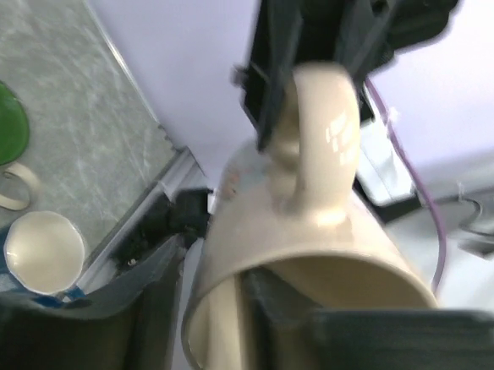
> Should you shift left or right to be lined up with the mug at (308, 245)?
right
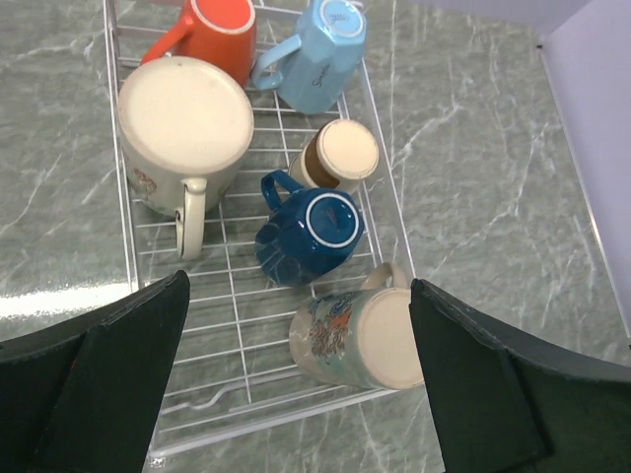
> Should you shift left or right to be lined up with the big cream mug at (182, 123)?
left
